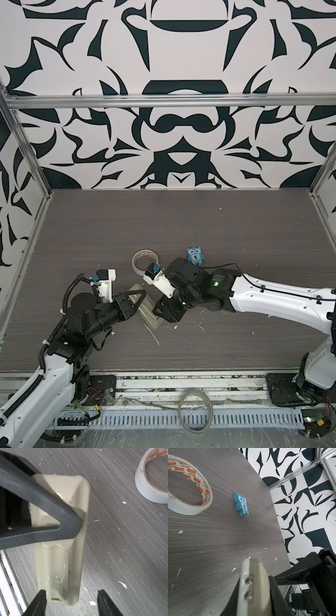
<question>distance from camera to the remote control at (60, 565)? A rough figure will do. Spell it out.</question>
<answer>ten centimetres</answer>
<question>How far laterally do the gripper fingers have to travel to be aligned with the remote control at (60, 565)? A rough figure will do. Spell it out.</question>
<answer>one centimetre to the left</answer>
